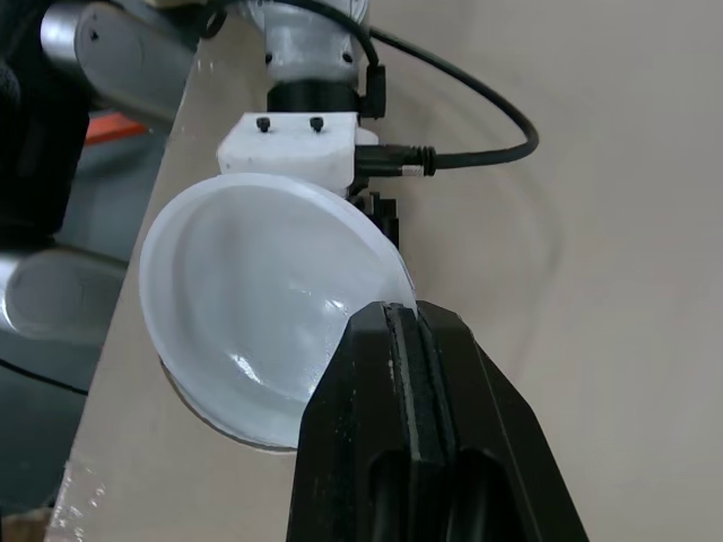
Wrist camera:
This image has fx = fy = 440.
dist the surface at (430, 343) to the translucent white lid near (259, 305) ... 2.6 inches.
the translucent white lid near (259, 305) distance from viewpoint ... 4.8 inches.
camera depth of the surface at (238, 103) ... 10.2 inches.
